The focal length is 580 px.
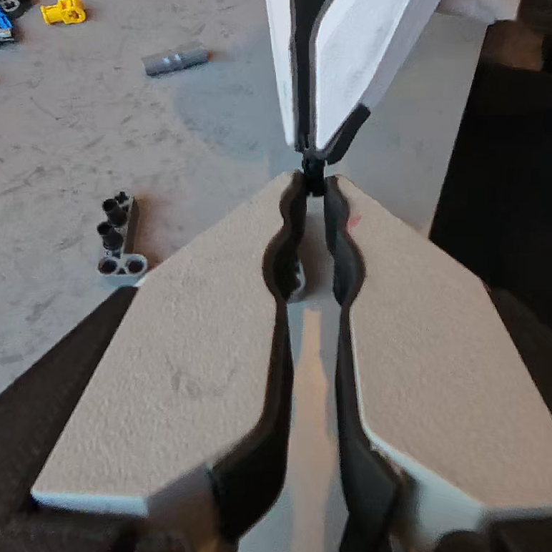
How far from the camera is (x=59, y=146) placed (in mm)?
209

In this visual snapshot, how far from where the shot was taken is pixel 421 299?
0.303 ft

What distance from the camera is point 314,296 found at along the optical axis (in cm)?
17.7

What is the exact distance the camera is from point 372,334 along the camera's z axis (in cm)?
8.7

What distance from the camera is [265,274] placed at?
0.099 metres

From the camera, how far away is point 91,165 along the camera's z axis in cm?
20.4

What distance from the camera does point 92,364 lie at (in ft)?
0.277

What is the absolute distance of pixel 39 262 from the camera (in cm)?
19.0
